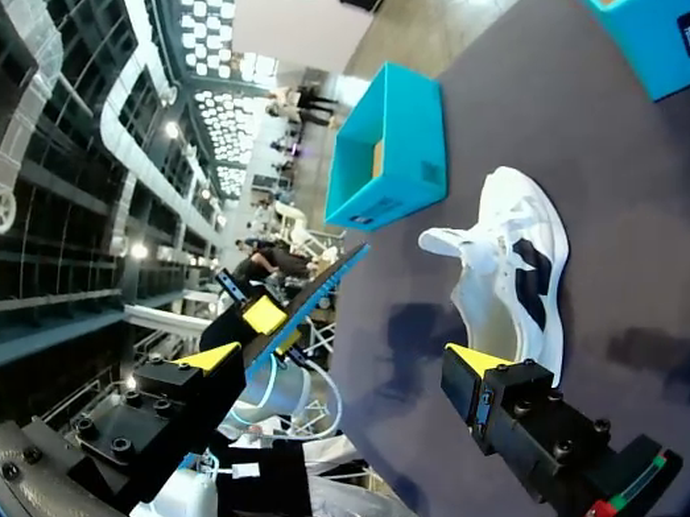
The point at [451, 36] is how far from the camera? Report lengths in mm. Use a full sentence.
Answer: From the lens, the point at [451, 36] is about 1671 millimeters away.
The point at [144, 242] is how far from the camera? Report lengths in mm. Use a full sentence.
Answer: From the lens, the point at [144, 242] is about 5212 millimeters away.
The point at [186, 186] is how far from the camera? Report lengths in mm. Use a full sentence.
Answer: From the lens, the point at [186, 186] is about 6482 millimeters away.
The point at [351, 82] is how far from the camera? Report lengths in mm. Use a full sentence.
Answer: From the lens, the point at [351, 82] is about 4392 millimeters away.
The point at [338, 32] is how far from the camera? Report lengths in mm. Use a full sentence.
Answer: From the lens, the point at [338, 32] is about 4066 millimeters away.
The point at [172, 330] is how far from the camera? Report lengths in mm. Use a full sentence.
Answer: From the lens, the point at [172, 330] is about 5366 millimeters away.
